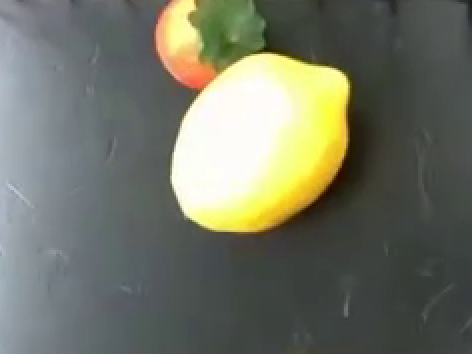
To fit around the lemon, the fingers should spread 5.4 cm.
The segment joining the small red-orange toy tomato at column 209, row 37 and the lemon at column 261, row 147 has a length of 4.9 cm.
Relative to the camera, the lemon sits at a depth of 20.1 cm.
